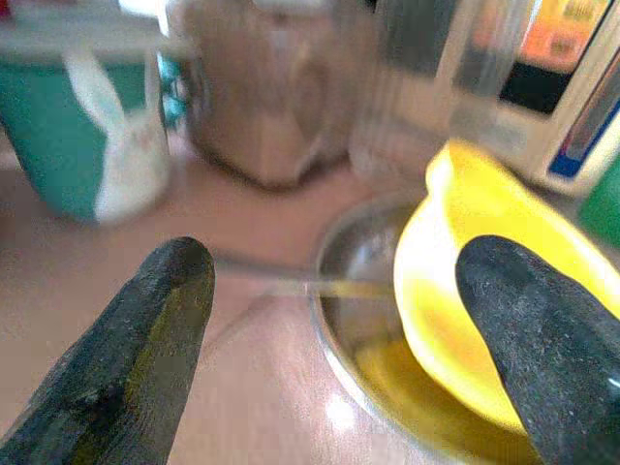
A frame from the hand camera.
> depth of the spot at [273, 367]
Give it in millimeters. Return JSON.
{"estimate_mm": 180}
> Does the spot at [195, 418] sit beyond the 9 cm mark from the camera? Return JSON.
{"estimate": true}
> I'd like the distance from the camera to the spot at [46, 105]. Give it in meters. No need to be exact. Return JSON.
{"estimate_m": 0.17}
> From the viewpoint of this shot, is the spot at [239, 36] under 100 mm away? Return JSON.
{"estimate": false}
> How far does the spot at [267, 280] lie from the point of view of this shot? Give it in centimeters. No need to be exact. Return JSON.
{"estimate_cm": 22}
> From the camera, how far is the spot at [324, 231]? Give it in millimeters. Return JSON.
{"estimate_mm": 254}
